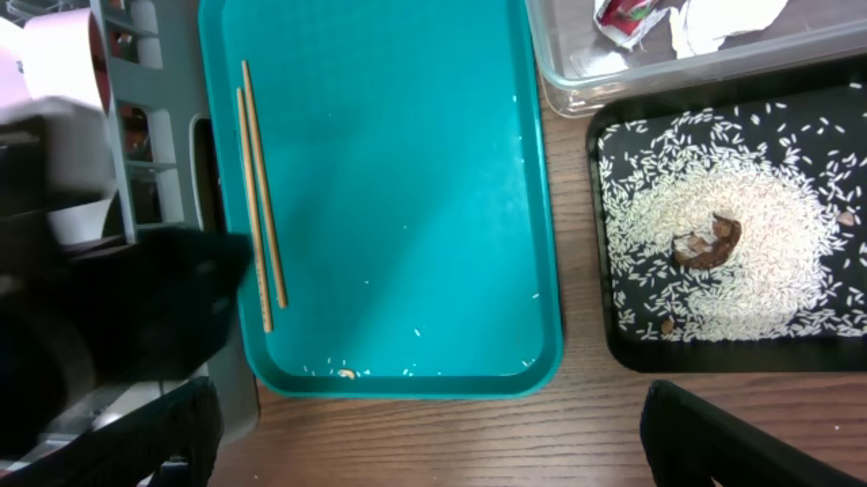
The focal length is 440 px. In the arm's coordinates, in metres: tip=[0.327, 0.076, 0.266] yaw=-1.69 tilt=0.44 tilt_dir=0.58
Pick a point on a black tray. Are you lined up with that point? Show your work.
Black tray: pixel (810, 353)
Spot straight below the gripper: (528, 255)
Offset right in the image ≈ 0.190 m
Offset up in the image ≈ -0.058 m
Image right, in the arm's axes = (cos(yaw), sin(yaw)) = (cos(-1.69), sin(-1.69)) = (-0.119, -0.993)
Image up, in the arm's axes = (-sin(yaw), cos(yaw)) = (0.993, -0.119)
Move = offset right · image right + offset up · image up = 0.190 · (-0.119, -0.993) + (-0.058) · (0.993, -0.119) = (-0.080, -0.182) m
Target = tip + move = (0.327, 0.076) + (-0.080, -0.182) = (0.247, -0.106) m
Distance to move = √((-0.080)² + (-0.182)²) = 0.199 m
Lined up (within 0.02 m)? 0.199 ≥ 0.02, so no
